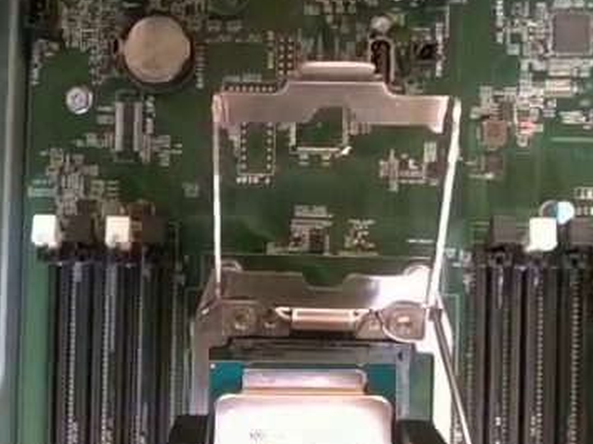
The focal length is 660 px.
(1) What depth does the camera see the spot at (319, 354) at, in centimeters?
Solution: ~16 centimeters
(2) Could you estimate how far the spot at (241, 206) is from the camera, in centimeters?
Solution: ~20 centimeters
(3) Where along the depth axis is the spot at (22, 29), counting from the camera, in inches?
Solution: ~8 inches
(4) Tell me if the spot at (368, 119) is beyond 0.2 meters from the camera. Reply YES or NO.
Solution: NO
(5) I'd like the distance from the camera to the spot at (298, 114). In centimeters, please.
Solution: ~17 centimeters
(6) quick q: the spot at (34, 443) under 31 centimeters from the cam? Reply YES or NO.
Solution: YES
